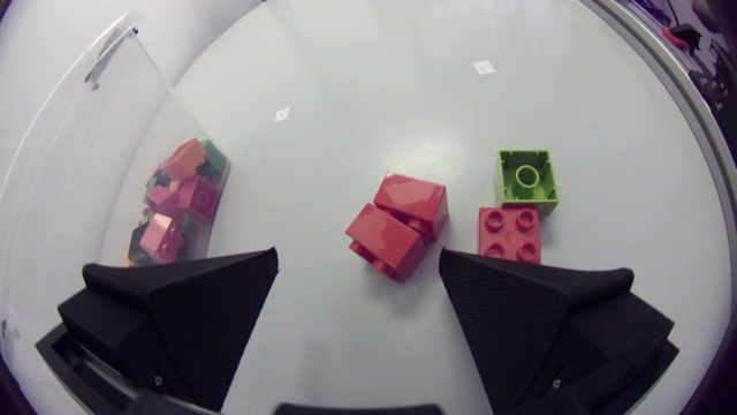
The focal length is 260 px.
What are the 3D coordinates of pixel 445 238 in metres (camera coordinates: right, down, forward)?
(0.048, 0.028, 0.137)

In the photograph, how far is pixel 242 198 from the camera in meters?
0.210

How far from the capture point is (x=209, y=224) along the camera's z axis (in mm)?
202

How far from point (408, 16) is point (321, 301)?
31.9cm

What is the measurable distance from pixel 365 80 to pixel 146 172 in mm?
201

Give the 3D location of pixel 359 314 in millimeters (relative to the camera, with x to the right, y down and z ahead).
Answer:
(1, 70, 132)

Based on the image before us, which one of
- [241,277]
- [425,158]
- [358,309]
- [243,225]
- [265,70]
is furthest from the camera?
[265,70]

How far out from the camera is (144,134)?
0.456ft

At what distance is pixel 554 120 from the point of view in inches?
5.61

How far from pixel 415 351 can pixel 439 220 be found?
69 millimetres

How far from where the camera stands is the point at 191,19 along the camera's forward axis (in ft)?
1.961

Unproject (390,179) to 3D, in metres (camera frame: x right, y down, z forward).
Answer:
(0.017, -0.004, 0.132)

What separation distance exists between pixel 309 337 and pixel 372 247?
73 millimetres

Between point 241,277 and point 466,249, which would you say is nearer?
point 241,277

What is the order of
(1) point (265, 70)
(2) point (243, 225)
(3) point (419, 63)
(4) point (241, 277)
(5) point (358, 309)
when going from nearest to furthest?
(4) point (241, 277)
(5) point (358, 309)
(2) point (243, 225)
(3) point (419, 63)
(1) point (265, 70)

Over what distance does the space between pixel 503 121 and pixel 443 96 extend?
0.170 feet

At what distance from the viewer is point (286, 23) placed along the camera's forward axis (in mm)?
412

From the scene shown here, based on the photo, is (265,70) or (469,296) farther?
(265,70)

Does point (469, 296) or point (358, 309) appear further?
point (358, 309)

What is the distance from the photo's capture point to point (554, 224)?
0.115m

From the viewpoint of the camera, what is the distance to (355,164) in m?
0.184

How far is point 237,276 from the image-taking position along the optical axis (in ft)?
0.233

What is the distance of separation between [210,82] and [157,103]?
0.313 meters
